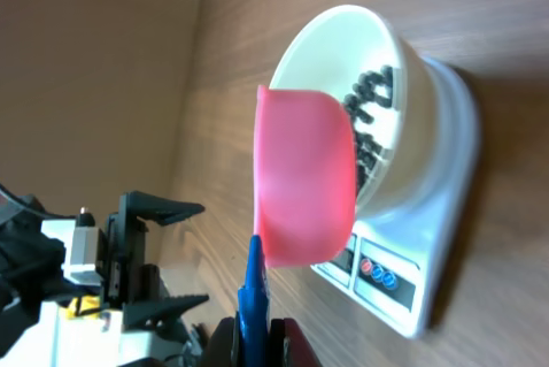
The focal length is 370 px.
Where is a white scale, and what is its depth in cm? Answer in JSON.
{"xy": [386, 268], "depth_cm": 31.2}
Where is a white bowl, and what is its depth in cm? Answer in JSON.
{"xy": [348, 43], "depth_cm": 30.3}
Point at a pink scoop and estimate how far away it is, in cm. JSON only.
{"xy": [304, 152], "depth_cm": 13.3}
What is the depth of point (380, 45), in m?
0.286
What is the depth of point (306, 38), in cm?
31.1
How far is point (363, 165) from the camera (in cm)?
31.3
